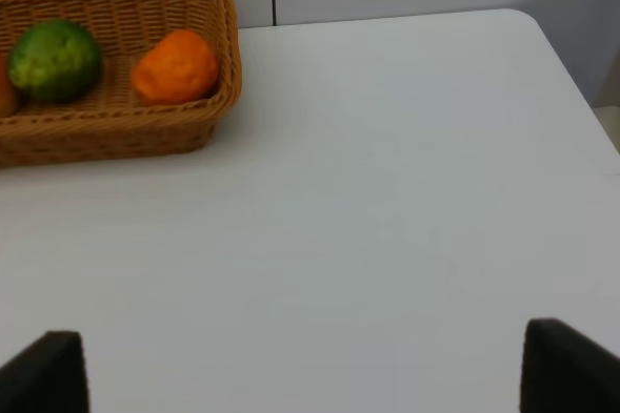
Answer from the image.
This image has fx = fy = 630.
[request] How far apart are the fingertips and the tan basket near (x=83, y=135), in cm?
[reply] 42.8 centimetres
